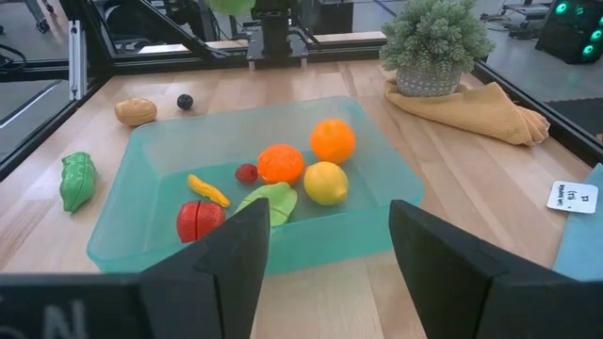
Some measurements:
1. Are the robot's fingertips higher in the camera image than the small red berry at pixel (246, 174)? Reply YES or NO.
NO
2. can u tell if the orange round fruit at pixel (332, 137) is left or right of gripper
right
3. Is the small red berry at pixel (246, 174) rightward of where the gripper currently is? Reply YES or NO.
NO
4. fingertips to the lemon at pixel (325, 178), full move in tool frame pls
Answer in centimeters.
right: 1.3, down: 6.0 and forward: 18.0
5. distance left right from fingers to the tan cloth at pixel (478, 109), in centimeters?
right: 23.3
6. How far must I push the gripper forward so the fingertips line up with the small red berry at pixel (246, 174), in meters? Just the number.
0.223
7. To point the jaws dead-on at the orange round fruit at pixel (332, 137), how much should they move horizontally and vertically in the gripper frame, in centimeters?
right: 2.4 and down: 3.3
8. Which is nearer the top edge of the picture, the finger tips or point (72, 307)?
the finger tips
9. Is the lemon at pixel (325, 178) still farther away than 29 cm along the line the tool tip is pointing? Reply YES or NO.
NO
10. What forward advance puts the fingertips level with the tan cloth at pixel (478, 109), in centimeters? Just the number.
32.2
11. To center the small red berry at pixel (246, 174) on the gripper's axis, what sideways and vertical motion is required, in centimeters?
left: 7.2 and down: 7.3
